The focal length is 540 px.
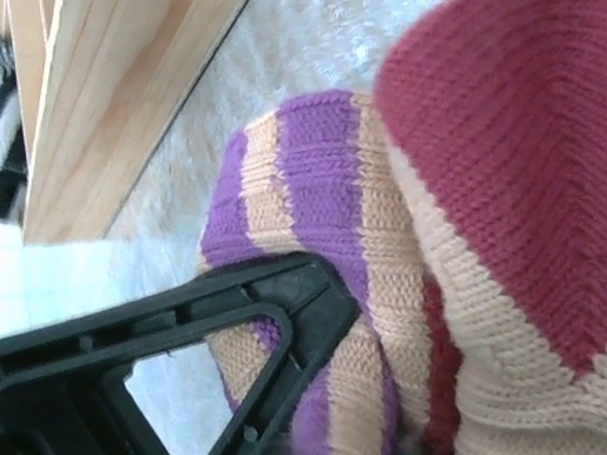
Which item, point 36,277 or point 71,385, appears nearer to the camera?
point 71,385

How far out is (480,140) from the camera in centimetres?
6.1

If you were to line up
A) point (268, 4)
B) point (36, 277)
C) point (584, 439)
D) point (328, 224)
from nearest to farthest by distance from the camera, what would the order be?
1. point (584, 439)
2. point (328, 224)
3. point (268, 4)
4. point (36, 277)

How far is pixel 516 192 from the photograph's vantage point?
0.060 meters

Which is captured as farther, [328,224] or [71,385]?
[71,385]

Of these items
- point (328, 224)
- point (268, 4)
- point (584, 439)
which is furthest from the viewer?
point (268, 4)

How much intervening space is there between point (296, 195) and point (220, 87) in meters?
0.117

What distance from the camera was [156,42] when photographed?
18.0 centimetres

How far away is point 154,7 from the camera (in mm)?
164

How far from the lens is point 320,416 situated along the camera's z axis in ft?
0.255

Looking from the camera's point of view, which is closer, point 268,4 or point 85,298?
point 268,4

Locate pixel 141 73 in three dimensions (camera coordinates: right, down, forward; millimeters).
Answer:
(-56, -53, 196)

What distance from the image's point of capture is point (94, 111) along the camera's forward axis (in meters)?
0.215

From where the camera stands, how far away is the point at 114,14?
0.164 meters

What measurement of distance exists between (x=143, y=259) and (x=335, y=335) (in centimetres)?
22.8

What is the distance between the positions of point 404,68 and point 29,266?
0.745m

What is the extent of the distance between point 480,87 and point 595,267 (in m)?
0.024

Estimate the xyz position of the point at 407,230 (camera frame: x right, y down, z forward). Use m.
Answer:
(0.015, 0.000, 0.078)

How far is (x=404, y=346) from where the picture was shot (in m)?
0.079

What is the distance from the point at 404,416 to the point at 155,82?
163mm

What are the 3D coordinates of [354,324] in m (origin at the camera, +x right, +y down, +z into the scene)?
(0.009, 0.016, 0.089)

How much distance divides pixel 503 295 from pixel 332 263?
3.2cm

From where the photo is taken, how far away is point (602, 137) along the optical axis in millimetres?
59
